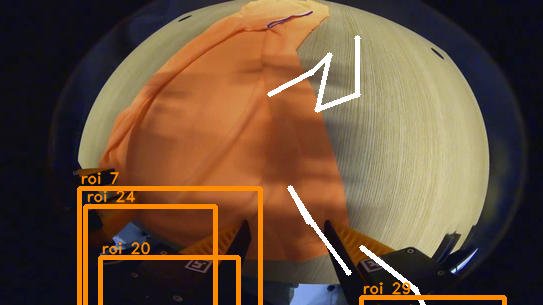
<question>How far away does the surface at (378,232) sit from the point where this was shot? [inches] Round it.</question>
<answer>5</answer>
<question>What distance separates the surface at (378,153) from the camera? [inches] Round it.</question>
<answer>5</answer>
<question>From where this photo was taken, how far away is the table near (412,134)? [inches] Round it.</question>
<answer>5</answer>
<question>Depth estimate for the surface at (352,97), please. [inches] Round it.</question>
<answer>6</answer>
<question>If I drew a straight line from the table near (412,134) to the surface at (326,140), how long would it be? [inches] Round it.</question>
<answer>4</answer>
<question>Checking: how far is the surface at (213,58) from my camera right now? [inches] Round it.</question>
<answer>6</answer>
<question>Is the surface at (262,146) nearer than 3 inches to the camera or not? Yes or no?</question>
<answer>no</answer>
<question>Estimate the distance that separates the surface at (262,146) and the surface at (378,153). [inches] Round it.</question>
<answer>5</answer>
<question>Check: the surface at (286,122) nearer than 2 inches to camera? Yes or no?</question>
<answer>no</answer>
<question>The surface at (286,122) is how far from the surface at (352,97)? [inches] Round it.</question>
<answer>3</answer>
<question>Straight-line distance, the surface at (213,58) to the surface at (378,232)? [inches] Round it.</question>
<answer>12</answer>
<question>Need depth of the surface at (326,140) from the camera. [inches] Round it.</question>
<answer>6</answer>
